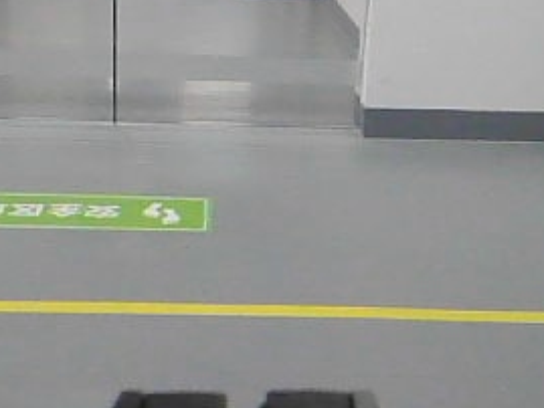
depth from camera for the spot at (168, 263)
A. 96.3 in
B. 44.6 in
A.
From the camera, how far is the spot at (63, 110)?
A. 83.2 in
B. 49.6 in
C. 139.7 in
C.
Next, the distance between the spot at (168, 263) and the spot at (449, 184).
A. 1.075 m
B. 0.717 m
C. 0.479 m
A.
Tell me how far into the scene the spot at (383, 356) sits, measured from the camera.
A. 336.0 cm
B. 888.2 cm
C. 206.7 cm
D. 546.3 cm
C.
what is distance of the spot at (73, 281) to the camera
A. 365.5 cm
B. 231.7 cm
B.
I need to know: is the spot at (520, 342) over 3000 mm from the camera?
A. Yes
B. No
B.
